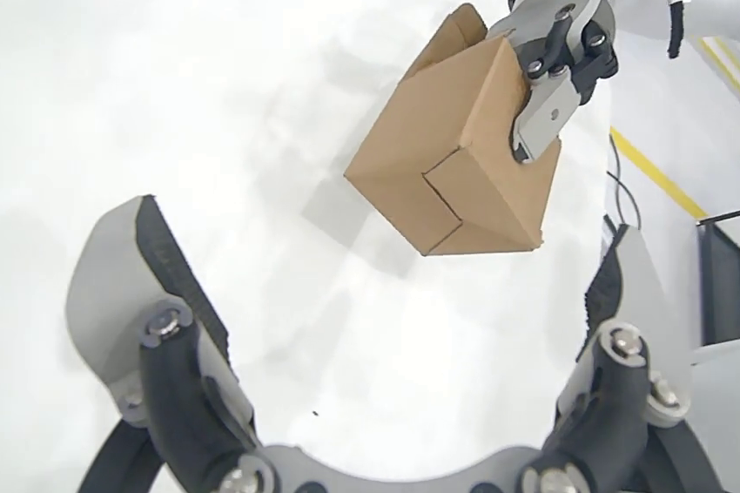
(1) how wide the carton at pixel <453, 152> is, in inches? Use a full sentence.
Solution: From the image, the width of the carton at pixel <453, 152> is estimated at 4.5in.
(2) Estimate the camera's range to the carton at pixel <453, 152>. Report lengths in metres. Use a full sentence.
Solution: The distance between the lens and the carton at pixel <453, 152> is 0.178m.
